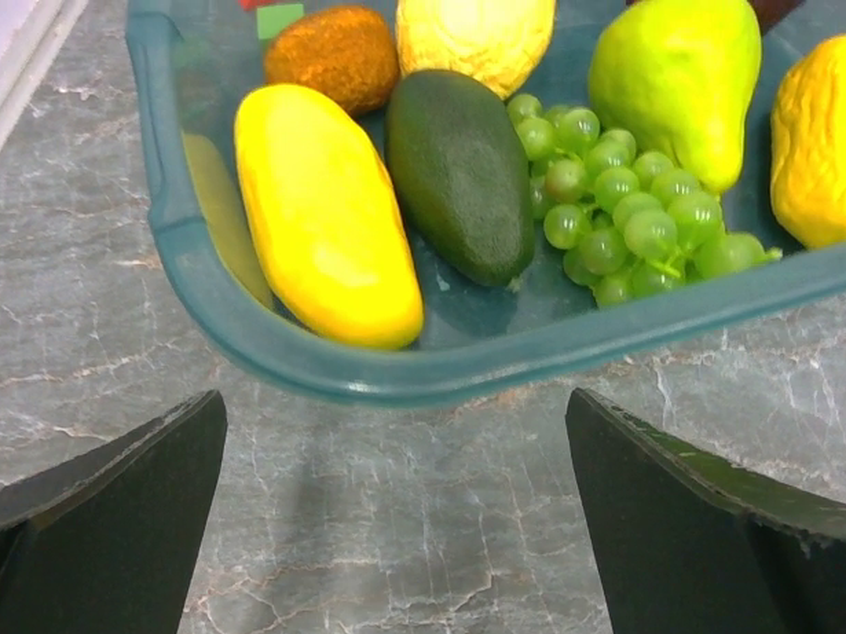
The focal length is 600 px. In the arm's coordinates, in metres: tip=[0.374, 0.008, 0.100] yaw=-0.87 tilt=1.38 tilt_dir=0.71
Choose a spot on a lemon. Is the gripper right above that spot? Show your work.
Lemon: at (473, 37)
Spot straight below the gripper: (396, 418)
Offset right in the image ≈ 0.031 m
Offset up in the image ≈ 0.179 m
Image right, in the arm's axes = (cos(yaw), sin(yaw)) = (cos(-0.87), sin(-0.87)) = (0.645, -0.764)
Image up, in the arm's axes = (-sin(yaw), cos(yaw)) = (0.764, 0.645)
Move = offset right · image right + offset up · image up = 0.031 · (0.645, -0.764) + 0.179 · (0.764, 0.645) = (0.157, 0.092) m
Goal = tip + move = (0.374, 0.008) + (0.157, 0.092) = (0.531, 0.100) m
Length of the move = √(0.157² + 0.092²) = 0.182 m
Lined up (within 0.02 m)? 0.182 ≥ 0.02, so no
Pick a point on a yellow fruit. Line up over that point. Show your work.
Yellow fruit: at (842, 186)
Spot straight below the gripper: (396, 418)
Offset right in the image ≈ 0.175 m
Offset up in the image ≈ 0.109 m
Image right, in the arm's axes = (cos(yaw), sin(yaw)) = (cos(-0.87), sin(-0.87)) = (0.645, -0.764)
Image up, in the arm's axes = (-sin(yaw), cos(yaw)) = (0.764, 0.645)
Move = offset right · image right + offset up · image up = 0.175 · (0.645, -0.764) + 0.109 · (0.764, 0.645) = (0.196, -0.063) m
Goal = tip + move = (0.374, 0.008) + (0.196, -0.063) = (0.570, -0.055) m
Length of the move = √(0.196² + (-0.063)²) = 0.206 m
Lined up before the move (within 0.02 m)? 0.206 ≥ 0.02, so no
